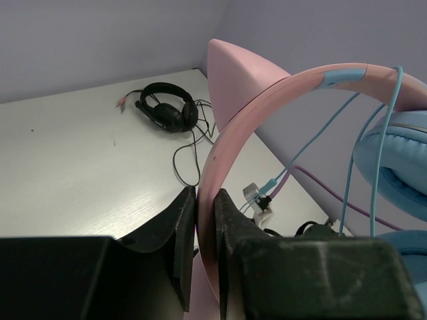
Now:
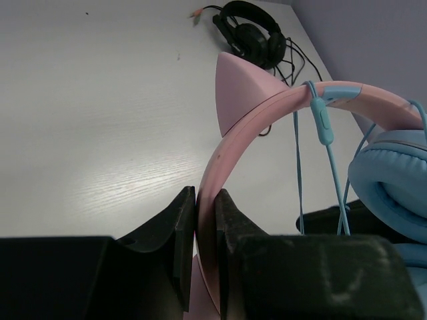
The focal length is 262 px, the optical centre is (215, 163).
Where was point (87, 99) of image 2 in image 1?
[48, 201]
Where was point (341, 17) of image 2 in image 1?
hidden
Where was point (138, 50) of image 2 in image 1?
[80, 147]
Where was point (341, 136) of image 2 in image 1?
[259, 165]
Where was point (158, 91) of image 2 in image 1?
[104, 176]
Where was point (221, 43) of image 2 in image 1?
[147, 121]
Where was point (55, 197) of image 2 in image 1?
hidden
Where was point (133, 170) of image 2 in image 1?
hidden
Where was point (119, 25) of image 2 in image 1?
[61, 131]
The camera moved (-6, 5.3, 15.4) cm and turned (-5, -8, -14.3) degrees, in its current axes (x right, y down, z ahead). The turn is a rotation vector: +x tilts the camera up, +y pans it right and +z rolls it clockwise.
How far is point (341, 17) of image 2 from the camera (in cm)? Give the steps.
Same point in image 1: hidden, so can't triangulate
Depth ≈ 68.9 cm
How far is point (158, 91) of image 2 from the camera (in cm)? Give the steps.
Same point in image 1: (104, 176)
Lens distortion: small
Without the rotation = (104, 176) rotated by (5, 8, 14.3) degrees = (147, 131)
Disparity in y = 131 - 91 = 40 px
Pixels from centre = 131 - 163 = -32 px
Depth = (focal length · move down - pixels from centre · move ahead) / disparity = (262 · 5.3 - (-32) · 15.4) / 40 = (1388.6 - (-492.8)) / 40 = 1881.4 / 40 = 47.0 cm
